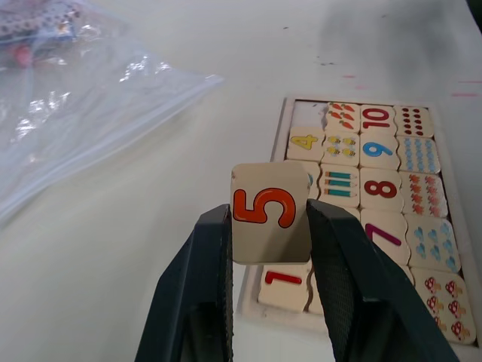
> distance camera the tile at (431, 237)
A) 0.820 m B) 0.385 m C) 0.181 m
C
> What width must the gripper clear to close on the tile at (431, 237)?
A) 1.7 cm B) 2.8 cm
B
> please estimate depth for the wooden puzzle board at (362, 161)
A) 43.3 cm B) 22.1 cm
B
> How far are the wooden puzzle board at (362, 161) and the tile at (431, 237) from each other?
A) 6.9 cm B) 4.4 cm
A
